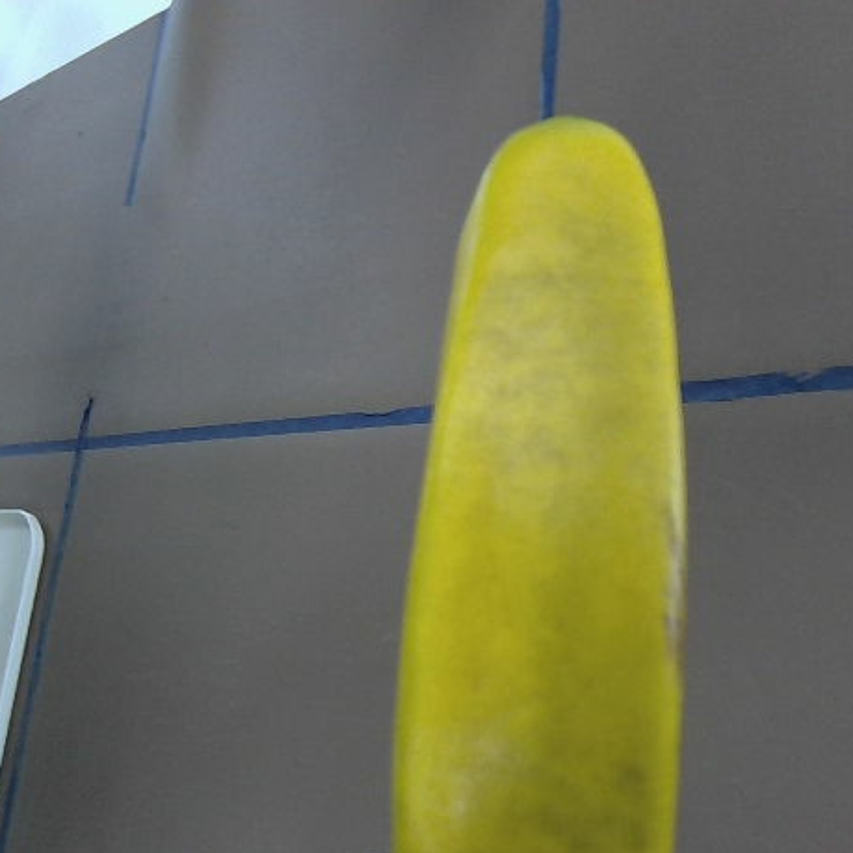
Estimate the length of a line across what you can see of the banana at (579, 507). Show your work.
Real span ≈ 3.7 cm
Edges: (423, 500), (683, 513)
Apparent span = √((683 - 423)² + (513 - 500)²) = 260 px
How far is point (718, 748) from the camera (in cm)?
34.6
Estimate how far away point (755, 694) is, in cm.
34.3
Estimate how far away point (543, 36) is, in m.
0.491
